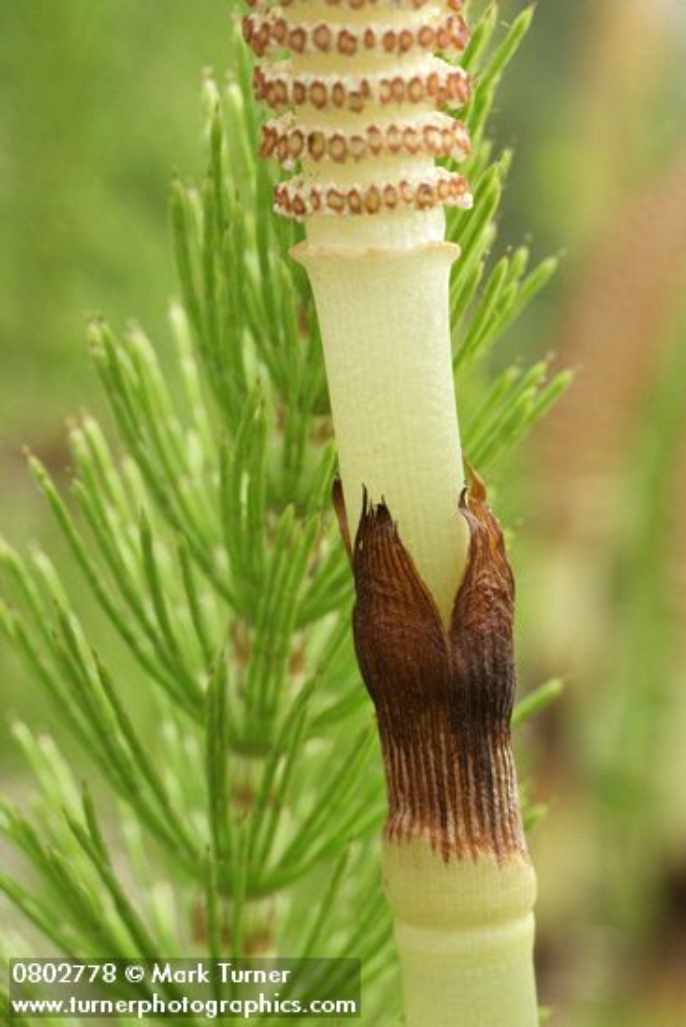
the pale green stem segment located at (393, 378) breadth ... 1.0cm
